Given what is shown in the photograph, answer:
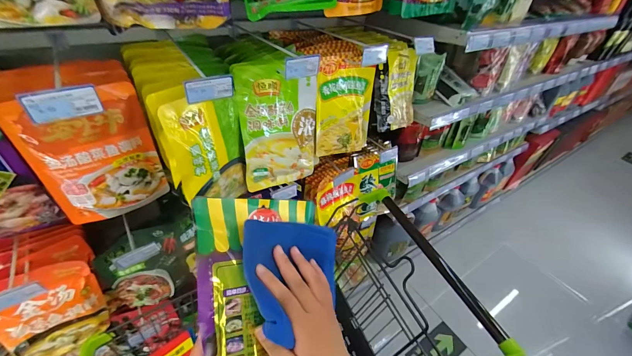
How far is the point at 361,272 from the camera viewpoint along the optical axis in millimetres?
769

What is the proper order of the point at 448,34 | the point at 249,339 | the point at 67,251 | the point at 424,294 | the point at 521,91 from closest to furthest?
1. the point at 249,339
2. the point at 67,251
3. the point at 448,34
4. the point at 521,91
5. the point at 424,294

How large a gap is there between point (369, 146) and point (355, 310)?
570 mm

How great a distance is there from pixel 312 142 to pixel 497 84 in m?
0.832

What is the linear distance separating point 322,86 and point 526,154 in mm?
1759

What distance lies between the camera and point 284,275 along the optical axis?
31.2 cm

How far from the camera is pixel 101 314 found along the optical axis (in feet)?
2.370

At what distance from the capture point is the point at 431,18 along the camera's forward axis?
32.01 inches

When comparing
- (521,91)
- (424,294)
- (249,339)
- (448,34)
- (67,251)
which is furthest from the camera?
(424,294)

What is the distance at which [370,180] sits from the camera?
104.6 centimetres

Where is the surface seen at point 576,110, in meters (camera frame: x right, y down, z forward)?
(1.876, -0.488, 2.025)

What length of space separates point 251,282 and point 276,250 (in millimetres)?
46

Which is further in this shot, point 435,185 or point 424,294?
point 424,294

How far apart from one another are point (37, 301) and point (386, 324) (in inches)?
31.13

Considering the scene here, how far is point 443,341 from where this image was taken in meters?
1.417

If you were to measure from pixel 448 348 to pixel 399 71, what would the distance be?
4.415ft

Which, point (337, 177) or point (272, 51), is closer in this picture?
point (272, 51)

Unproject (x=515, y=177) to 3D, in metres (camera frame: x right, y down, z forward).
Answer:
(1.454, -0.007, 2.049)

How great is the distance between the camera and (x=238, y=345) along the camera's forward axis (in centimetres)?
27.7

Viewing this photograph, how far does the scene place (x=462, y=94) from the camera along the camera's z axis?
0.997 meters

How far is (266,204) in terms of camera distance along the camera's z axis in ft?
1.182

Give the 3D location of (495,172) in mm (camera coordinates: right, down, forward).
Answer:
(1108, -35, 1736)

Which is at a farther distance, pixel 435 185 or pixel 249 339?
pixel 435 185
